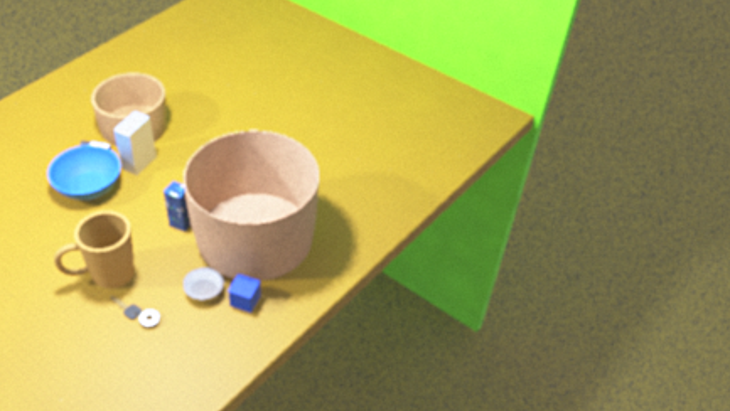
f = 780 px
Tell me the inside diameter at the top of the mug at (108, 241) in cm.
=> roughly 6.7 centimetres
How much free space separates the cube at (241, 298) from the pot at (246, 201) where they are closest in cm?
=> roughly 1.2 centimetres
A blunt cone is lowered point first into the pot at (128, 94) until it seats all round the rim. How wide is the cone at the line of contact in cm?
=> roughly 11.1 centimetres
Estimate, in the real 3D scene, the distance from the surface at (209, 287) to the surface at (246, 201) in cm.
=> roughly 17.6 centimetres
